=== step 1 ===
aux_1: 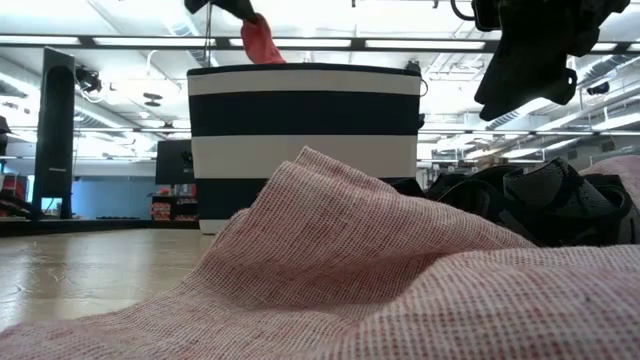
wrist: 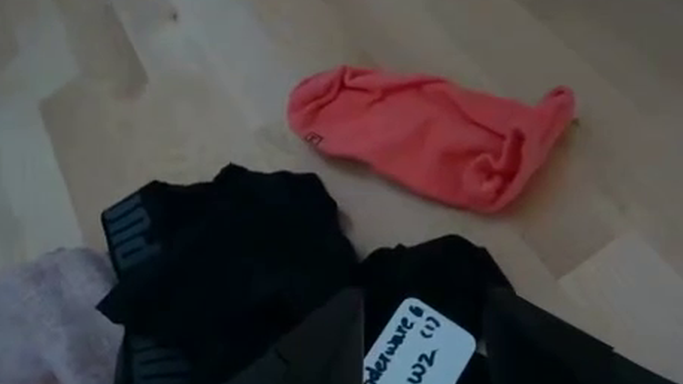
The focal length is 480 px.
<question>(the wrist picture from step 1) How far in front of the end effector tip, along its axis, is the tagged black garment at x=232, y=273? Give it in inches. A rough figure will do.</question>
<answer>About 4 inches</answer>
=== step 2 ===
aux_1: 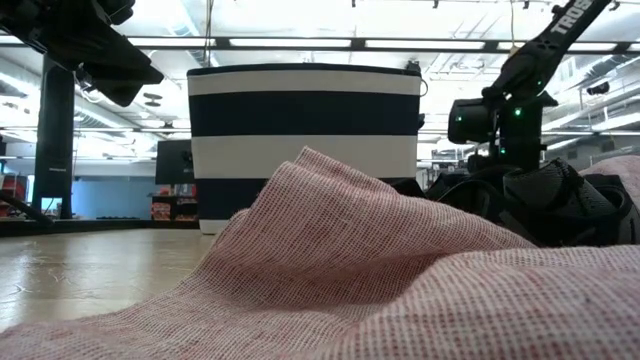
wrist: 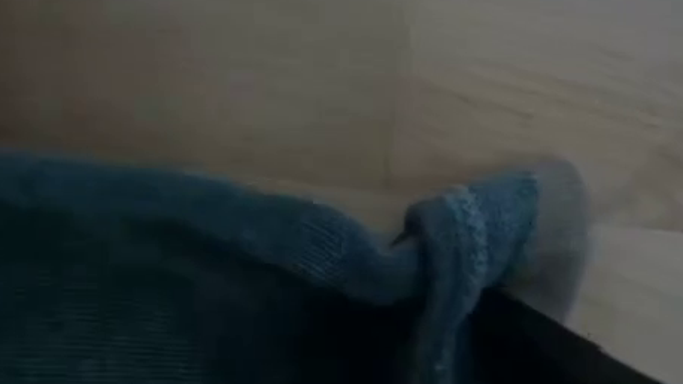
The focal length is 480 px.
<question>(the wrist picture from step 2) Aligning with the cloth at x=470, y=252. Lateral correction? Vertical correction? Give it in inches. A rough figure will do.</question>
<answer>0 inches to the right, 1 inch up</answer>
